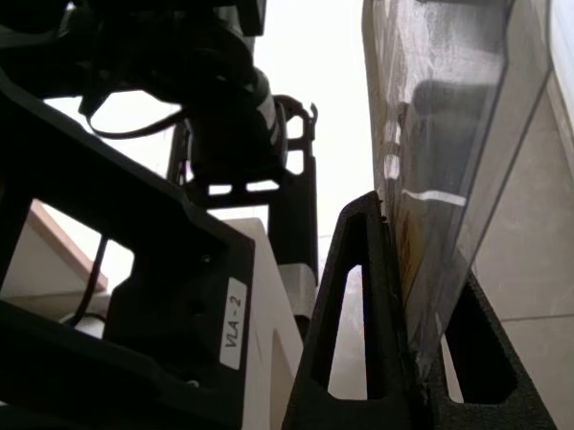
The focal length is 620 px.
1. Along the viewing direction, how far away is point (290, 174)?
approximately 0.61 meters
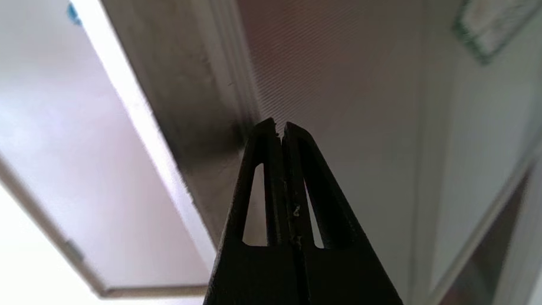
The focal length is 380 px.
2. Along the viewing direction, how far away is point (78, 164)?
approximately 1.05 meters
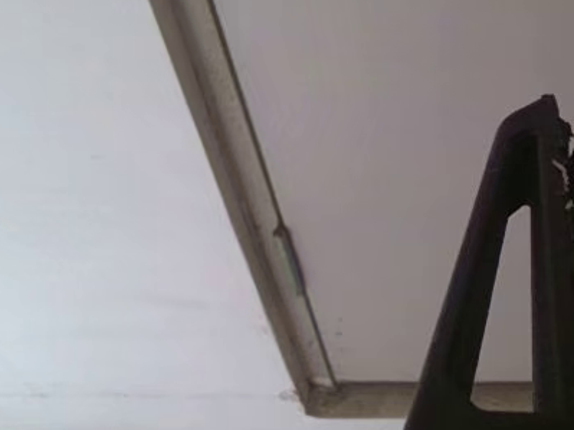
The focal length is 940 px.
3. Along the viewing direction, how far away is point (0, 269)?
approximately 0.99 meters
